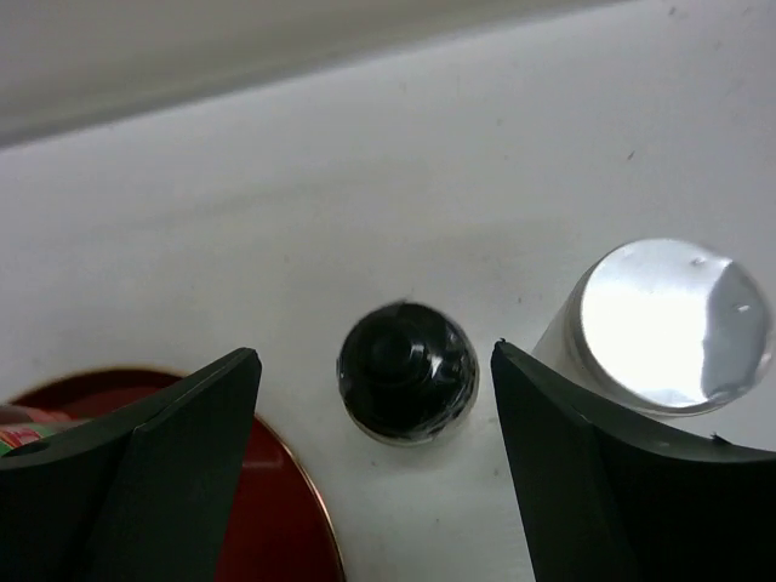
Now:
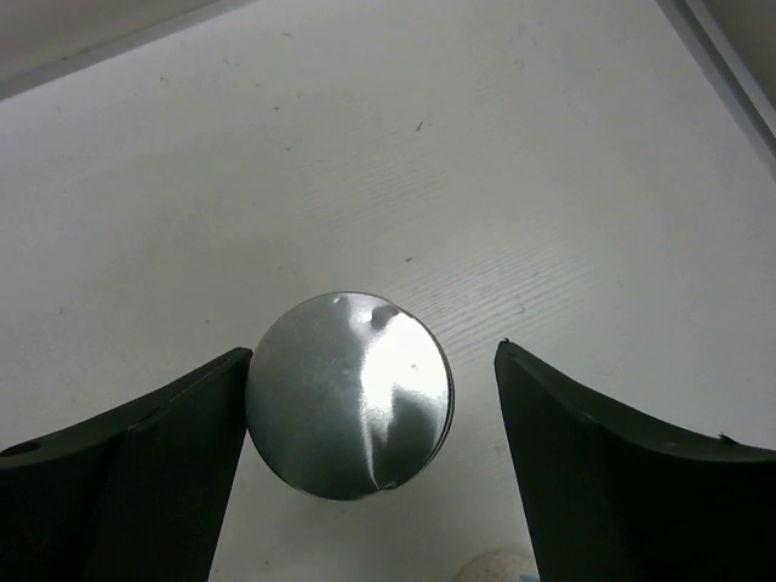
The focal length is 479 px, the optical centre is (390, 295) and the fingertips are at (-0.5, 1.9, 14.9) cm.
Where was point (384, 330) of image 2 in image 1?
[710, 273]
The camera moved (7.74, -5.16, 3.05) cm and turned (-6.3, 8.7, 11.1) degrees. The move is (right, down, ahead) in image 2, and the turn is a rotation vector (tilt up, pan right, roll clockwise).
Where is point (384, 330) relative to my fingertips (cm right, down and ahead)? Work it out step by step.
Same point in image 1: (710, 273)
Lens distortion: small
Without the rotation = (710, 273) rotated by (6.3, -8.7, -11.1) degrees = (604, 173)
Shift in x = 604 - 384 = 220 px
Pixels from centre = 604 - 390 = 214 px
Depth = (focal length * move right - pixels from centre * move ahead) / shift = (479 * 7.74 - 214 * 3.05) / 220 = (3707.46 - 652.7) / 220 = 3054.76 / 220 = 13.9 cm
Right of the camera = (x - centre x) * depth / focal length = (384 - 390) * 13.9 / 479 = -0.2 cm
Down from the camera = (y - centre y) * depth / focal length = (330 - 295) * 13.9 / 479 = 1.0 cm
Offset = (right, down, depth) - fingertips = (-0.2, 1.0, 13.9) - (-0.5, 1.9, 14.9) = (0.3, -0.9, -1.0) cm
Between the fingers? maybe
